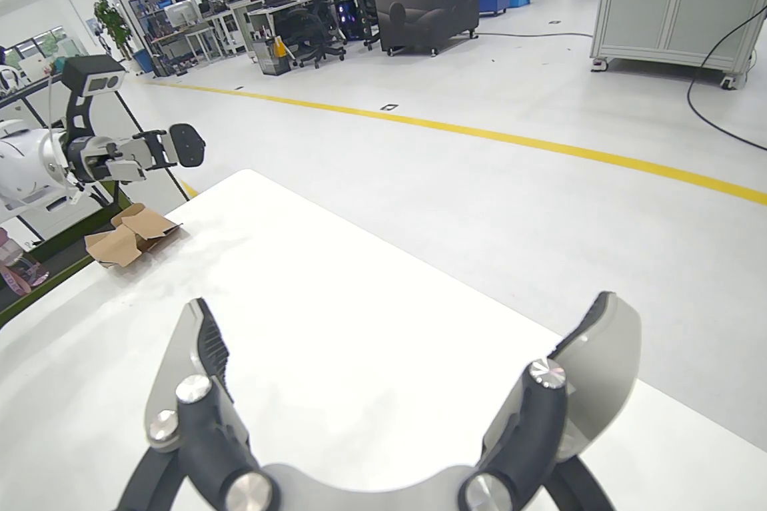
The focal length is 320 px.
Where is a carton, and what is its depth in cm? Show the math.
Location: (138, 226)
Opposite edges: (95, 258), (158, 214)
Size in the image = sqrt((158 - 95)^2 + (258 - 214)^2) = 77 px
Physical size: about 13.0 cm
Depth = focal length * physical size / size in the image = 320 * 13.0 / 77 = 54.0 cm
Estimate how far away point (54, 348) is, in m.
0.450
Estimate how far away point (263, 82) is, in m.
2.952
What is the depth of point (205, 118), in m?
2.502
